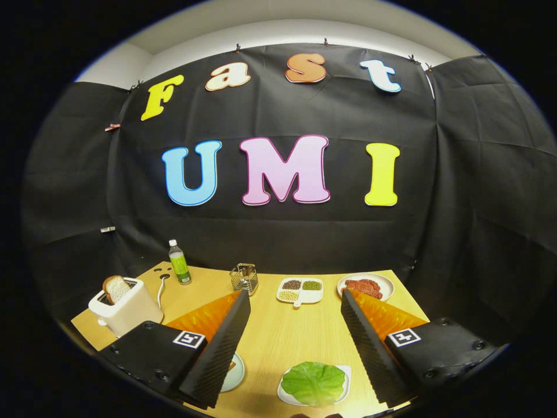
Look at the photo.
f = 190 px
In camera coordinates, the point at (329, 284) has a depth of 26.3 inches.
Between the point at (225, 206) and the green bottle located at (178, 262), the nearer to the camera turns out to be the green bottle located at (178, 262).
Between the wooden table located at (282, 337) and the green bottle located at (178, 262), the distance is 20.4 inches.
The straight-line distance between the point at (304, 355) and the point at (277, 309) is 9.0 inches.
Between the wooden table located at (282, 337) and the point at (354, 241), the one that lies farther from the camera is the point at (354, 241).
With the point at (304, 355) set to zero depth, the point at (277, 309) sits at 8.6 inches.
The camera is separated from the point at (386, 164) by 28.5 inches.
